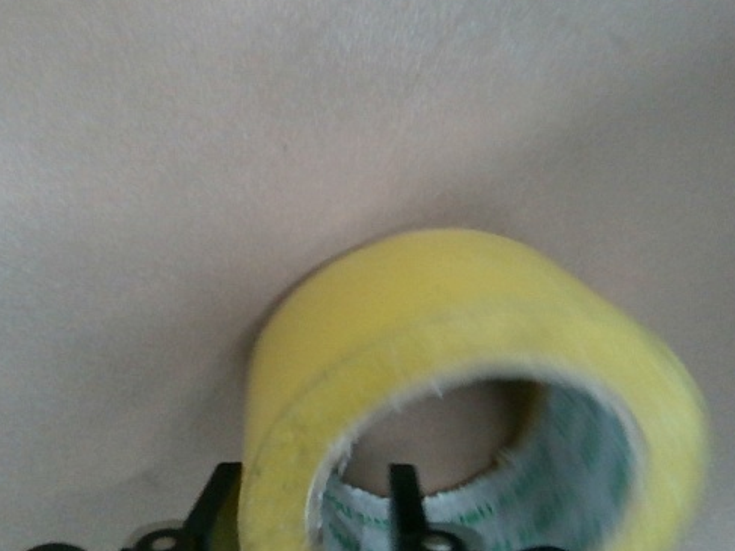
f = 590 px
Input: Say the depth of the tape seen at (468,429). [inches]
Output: 7.1
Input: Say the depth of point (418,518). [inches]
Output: 5.0
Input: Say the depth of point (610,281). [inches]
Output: 7.1
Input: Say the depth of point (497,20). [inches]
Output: 6.2
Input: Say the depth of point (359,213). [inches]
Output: 6.4
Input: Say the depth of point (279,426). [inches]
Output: 4.7
